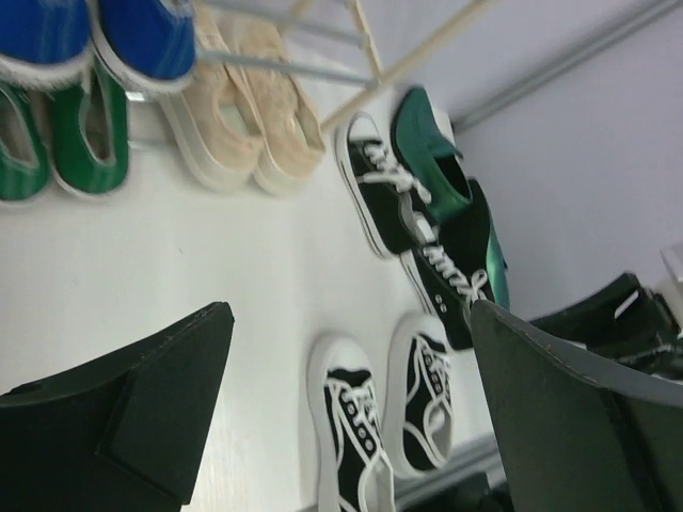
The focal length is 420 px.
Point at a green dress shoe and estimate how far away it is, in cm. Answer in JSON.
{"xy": [423, 149], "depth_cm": 75.7}
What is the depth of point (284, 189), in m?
0.553
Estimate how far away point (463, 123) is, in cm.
101.4
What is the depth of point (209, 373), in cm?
12.6
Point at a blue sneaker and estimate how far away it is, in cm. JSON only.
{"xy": [143, 37], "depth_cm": 26.0}
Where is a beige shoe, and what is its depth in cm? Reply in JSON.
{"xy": [215, 120], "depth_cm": 44.3}
